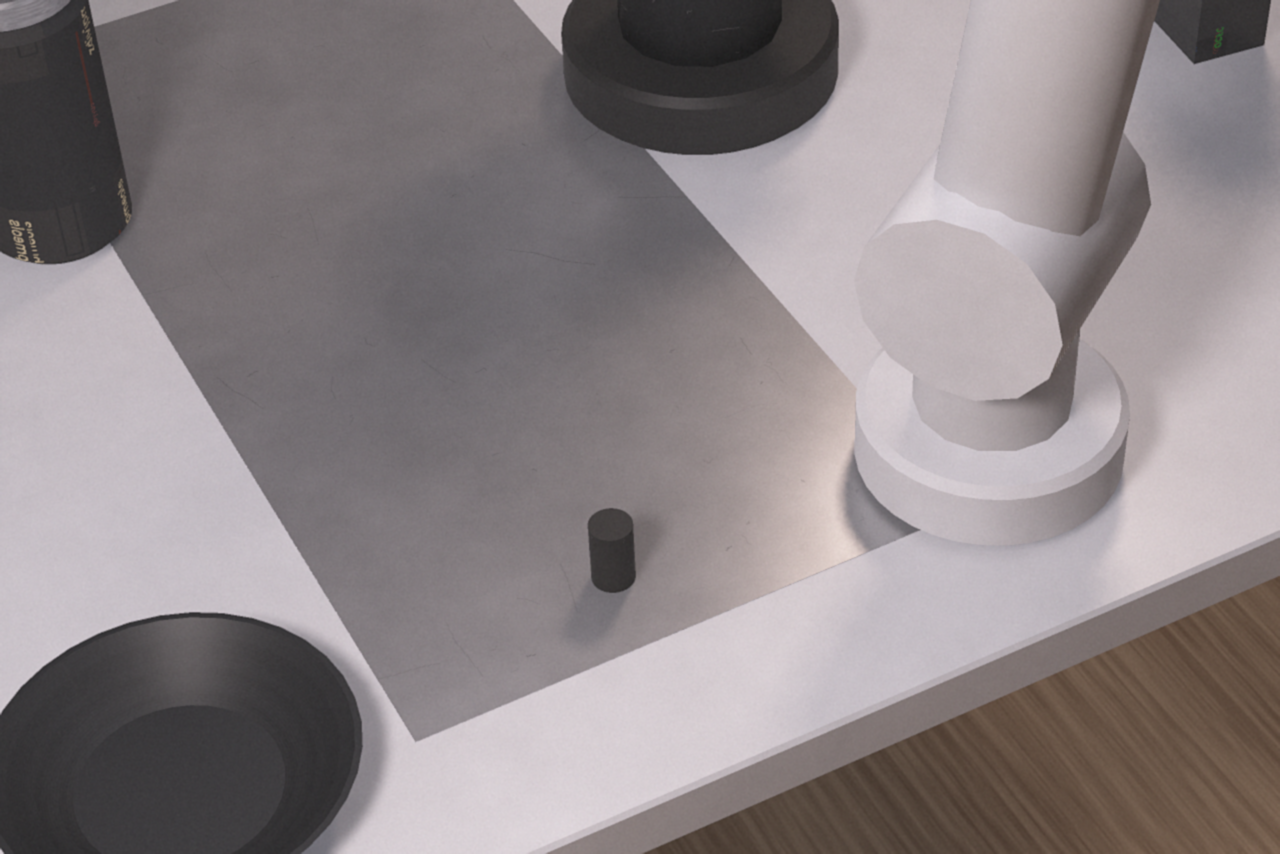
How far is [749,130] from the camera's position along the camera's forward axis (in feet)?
4.312

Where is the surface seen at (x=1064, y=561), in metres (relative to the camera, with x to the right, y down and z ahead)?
(0.177, 0.056, 1.119)

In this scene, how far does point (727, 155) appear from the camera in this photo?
52.16 inches

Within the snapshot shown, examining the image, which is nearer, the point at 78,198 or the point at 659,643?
the point at 659,643

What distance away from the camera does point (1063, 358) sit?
1.095 meters

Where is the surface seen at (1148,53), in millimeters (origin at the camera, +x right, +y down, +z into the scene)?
(260, -191, 1374)

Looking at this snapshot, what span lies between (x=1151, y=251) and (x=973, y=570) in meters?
0.226

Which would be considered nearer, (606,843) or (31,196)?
(606,843)

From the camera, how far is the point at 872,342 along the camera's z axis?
122.1 cm

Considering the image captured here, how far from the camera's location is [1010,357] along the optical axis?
105.4 centimetres

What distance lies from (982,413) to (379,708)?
27.3 cm

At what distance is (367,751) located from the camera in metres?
1.058

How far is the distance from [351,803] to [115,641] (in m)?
0.121

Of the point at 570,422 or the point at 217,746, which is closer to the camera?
the point at 217,746

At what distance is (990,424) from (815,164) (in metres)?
0.253

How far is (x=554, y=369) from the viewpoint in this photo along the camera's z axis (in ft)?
3.987

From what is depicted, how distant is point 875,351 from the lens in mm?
1217
